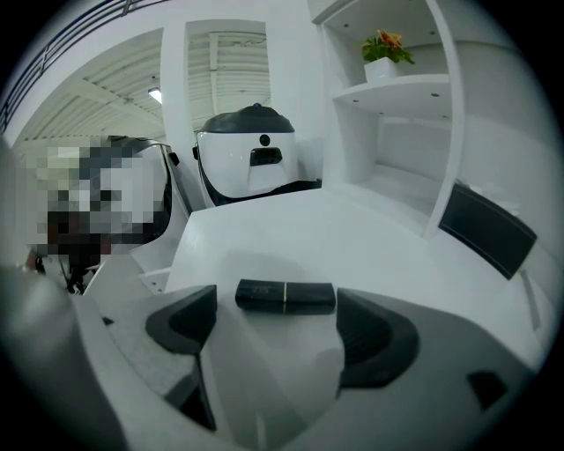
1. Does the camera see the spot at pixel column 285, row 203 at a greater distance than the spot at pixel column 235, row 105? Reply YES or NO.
NO.
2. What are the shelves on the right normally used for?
They are used for storing or displaying things.
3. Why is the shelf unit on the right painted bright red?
It isn't red; it's white.
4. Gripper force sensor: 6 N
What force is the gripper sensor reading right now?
6 N
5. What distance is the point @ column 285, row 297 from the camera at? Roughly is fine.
The camera depth at the point @ column 285, row 297 is 0.09m.
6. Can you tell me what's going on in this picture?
A gripper's two dark-tipped jaws are on either side of a small dark oblong object on a white table, with a white shelf unit and a rounded black-and-white machine behind.
